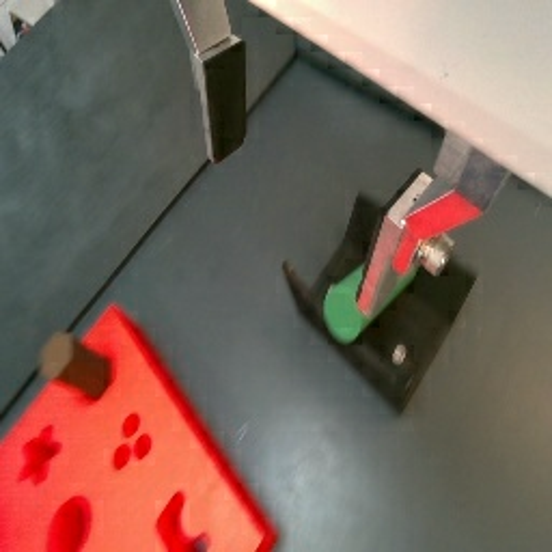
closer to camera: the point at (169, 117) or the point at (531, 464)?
The point at (531, 464).
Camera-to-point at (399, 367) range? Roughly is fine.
Around 12 inches.
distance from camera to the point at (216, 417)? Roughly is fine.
Around 13 inches.
